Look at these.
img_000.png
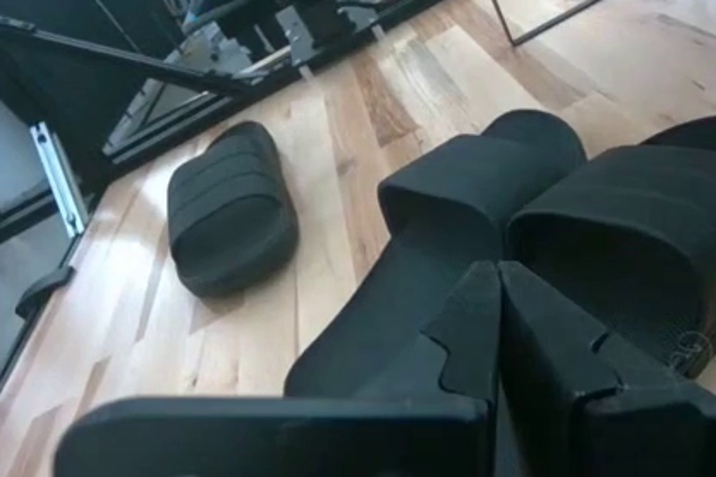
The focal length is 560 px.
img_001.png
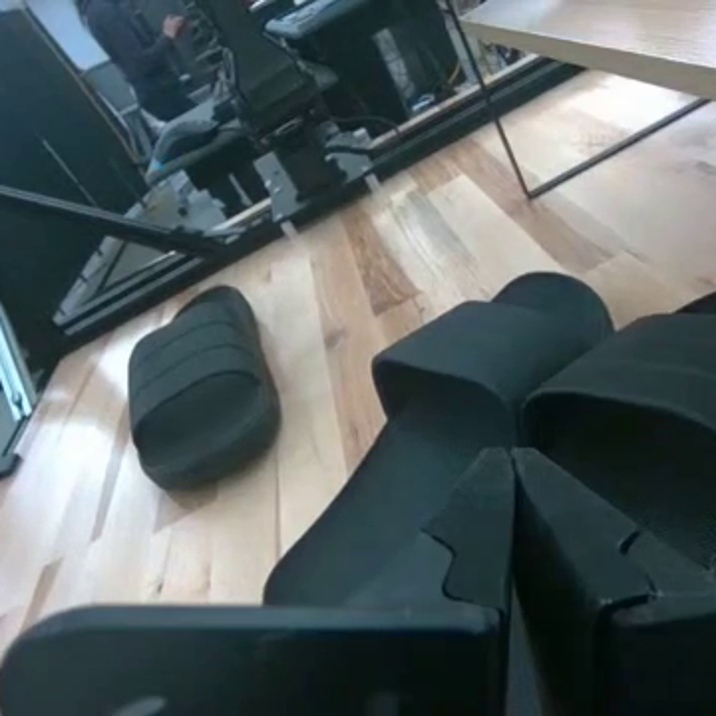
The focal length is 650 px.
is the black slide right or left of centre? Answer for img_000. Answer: left
